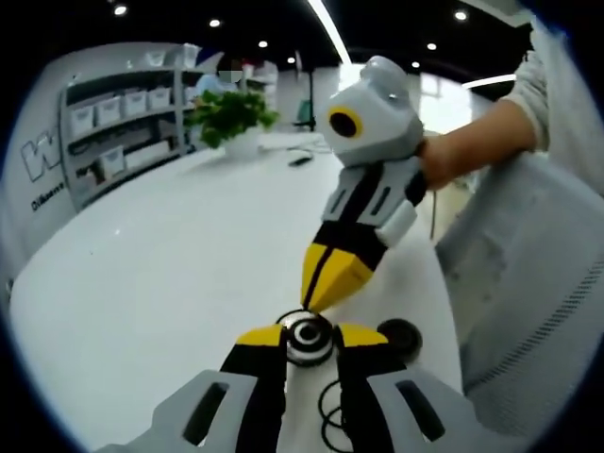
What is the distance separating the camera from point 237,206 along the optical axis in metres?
0.363

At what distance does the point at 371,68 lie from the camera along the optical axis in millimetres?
107

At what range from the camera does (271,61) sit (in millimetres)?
3365

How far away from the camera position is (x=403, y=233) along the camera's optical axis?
126 millimetres

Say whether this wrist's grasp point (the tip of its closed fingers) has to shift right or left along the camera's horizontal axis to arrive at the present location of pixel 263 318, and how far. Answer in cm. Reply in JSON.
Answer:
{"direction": "left", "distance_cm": 4.2}

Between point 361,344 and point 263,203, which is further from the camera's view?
point 263,203

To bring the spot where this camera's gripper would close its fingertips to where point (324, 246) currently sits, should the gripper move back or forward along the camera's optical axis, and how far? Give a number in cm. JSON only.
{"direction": "forward", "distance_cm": 3.3}

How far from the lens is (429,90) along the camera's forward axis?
10.892 ft

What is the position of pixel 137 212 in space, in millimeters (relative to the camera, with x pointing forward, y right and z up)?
(364, -420, 47)

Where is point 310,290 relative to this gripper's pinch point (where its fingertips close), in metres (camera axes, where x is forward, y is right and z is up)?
(0.022, -0.001, 0.017)

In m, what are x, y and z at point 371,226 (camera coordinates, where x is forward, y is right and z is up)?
(0.125, 0.042, 0.004)

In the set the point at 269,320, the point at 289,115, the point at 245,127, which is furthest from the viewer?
the point at 289,115

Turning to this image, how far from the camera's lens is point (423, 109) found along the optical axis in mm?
3631

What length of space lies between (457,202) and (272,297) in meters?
3.279

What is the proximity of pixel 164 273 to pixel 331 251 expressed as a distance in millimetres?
212

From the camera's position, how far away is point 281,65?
152.35 inches

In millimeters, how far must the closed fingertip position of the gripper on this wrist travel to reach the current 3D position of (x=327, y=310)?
62

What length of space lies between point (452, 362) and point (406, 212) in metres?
0.141

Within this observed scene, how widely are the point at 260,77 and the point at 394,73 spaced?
4.379 m

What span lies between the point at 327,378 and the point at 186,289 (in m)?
0.170

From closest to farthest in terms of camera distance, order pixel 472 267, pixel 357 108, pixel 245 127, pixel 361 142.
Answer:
pixel 357 108 < pixel 361 142 < pixel 472 267 < pixel 245 127

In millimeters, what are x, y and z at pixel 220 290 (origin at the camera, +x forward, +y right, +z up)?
(192, -91, -62)

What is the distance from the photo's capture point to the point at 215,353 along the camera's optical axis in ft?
0.430

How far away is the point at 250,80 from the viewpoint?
284.8cm

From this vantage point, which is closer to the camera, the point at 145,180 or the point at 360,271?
the point at 360,271

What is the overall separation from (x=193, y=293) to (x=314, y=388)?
0.154 metres
